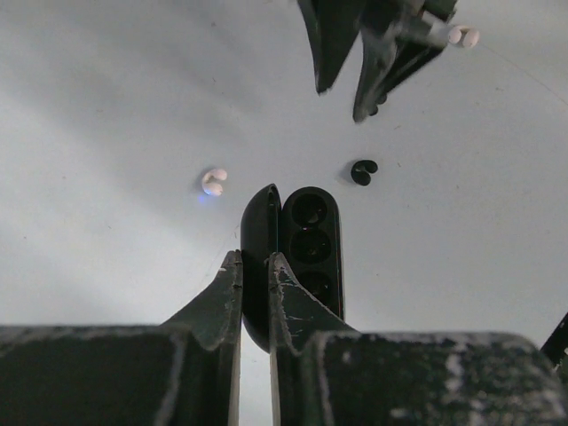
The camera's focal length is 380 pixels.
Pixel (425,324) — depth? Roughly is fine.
15 inches
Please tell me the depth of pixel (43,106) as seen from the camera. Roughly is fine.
15 inches
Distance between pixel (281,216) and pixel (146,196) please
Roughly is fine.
10 inches
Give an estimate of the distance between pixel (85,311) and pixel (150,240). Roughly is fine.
4 inches
